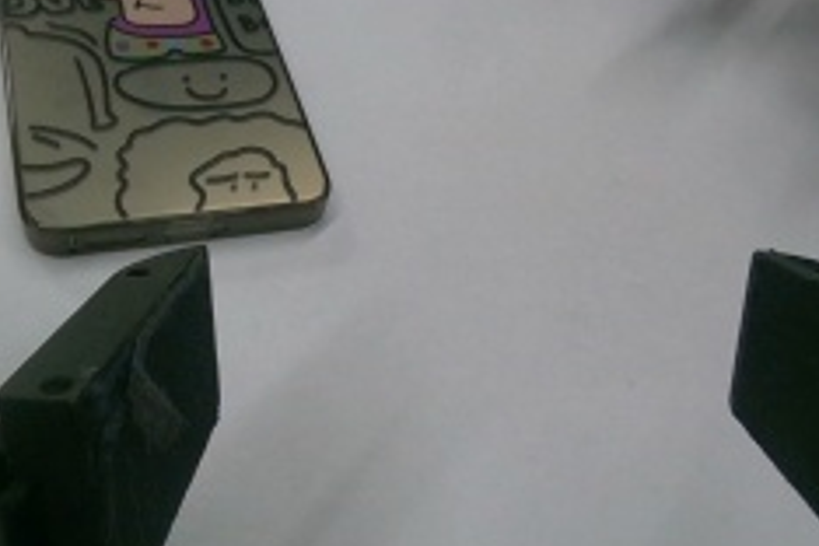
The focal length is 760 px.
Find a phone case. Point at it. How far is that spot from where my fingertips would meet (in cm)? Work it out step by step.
Where the fingertips would meet: pixel (466, 300), depth ≈ 11.2 cm
Phone case: pixel (166, 145), depth ≈ 20.3 cm
Ahead = object depth − fingertip depth = 20.3 − 11.2 = 9.1 cm
Right of the fingertips ≈ -7.2 cm
Down from the fingertips ≈ -4.0 cm
Straight-line distance = √(ahead² + right² + down²) = √(9.1² + (-7.2)² + (-4.0)²) = 12.3 cm
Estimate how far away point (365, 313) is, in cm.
20.1
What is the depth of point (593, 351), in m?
0.212
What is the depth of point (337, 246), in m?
0.212
